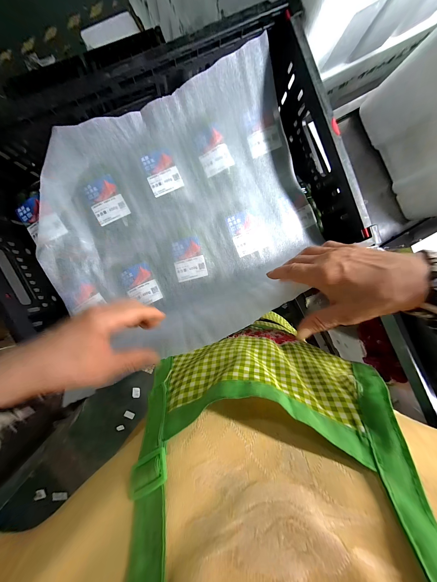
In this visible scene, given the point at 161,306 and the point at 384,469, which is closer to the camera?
the point at 384,469

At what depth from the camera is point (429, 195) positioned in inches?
16.42

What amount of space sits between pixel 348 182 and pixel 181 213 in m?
0.287

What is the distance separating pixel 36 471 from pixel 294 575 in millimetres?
1410

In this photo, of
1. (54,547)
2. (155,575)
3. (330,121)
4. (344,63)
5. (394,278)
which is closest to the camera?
(155,575)

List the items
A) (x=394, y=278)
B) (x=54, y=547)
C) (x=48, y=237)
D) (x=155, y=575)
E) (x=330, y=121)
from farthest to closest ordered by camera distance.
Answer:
(x=48, y=237) → (x=330, y=121) → (x=394, y=278) → (x=54, y=547) → (x=155, y=575)

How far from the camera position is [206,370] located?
0.209m

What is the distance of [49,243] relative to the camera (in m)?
0.350

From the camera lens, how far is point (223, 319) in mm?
280

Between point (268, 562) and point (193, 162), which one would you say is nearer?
point (268, 562)

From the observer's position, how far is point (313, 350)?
0.276 metres

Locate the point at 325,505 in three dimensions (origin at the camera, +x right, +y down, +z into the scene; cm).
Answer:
(6.7, 13.4, 12.7)

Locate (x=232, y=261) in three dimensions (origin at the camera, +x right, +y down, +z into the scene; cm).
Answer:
(2.7, -5.7, 39.4)

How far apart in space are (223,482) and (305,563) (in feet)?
0.185

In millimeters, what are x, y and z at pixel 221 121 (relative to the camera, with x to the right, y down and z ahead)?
(5, -312, 373)

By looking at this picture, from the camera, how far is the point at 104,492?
0.150 meters

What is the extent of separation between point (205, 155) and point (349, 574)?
49.4 cm

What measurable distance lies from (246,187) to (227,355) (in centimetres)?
31.7

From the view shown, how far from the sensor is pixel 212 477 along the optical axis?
0.478 ft

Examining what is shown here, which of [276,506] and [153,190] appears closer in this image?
[276,506]

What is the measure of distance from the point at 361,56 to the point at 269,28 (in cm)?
31.1

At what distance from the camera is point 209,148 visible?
14.99 inches

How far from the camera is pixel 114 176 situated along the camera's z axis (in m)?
0.376
